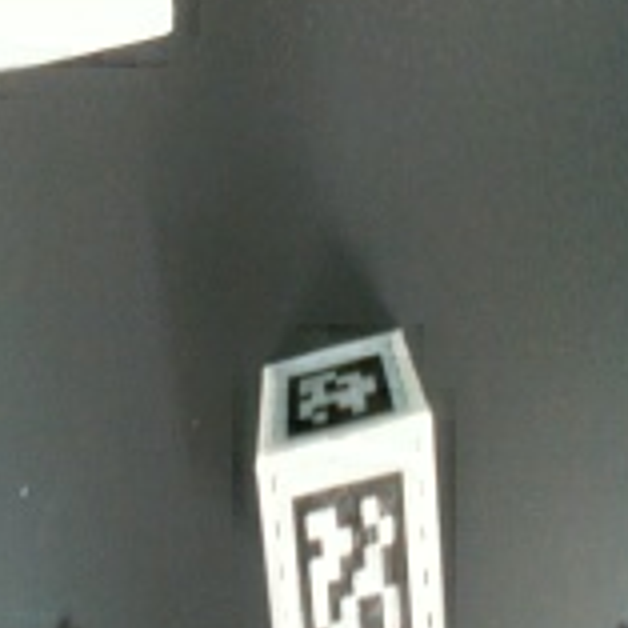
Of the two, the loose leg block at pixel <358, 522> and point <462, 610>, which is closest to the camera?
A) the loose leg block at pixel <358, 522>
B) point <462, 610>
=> A
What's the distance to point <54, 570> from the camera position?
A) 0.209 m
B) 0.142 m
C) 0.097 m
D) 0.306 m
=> B
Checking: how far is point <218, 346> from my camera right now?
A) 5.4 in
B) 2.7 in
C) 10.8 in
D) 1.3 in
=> A
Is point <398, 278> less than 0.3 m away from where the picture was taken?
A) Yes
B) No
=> A
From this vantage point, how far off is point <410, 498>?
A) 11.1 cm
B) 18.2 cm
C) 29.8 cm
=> A
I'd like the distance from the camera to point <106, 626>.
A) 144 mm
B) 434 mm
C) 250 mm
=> A
